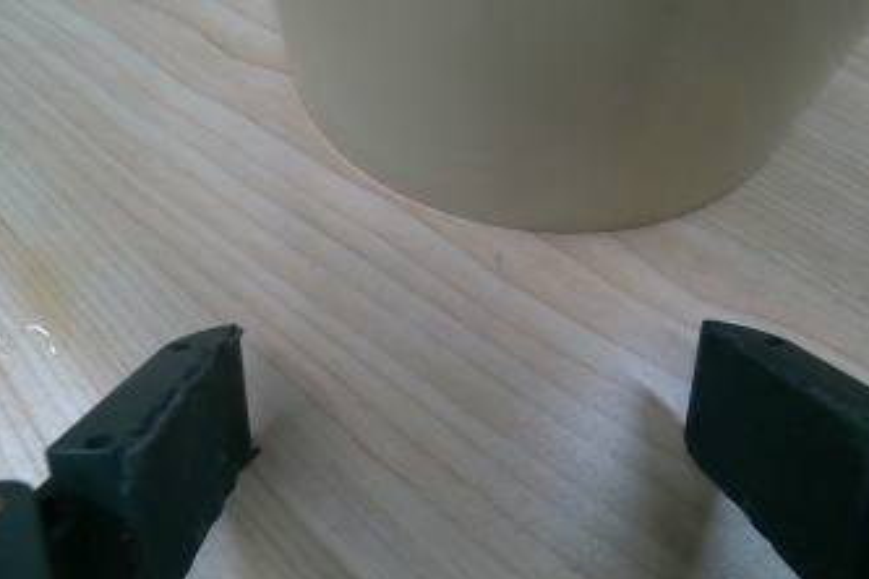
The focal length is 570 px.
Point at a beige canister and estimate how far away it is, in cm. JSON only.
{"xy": [544, 113], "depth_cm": 9.7}
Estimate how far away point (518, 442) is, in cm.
10.1
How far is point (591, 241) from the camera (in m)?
0.122
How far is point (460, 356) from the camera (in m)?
0.109
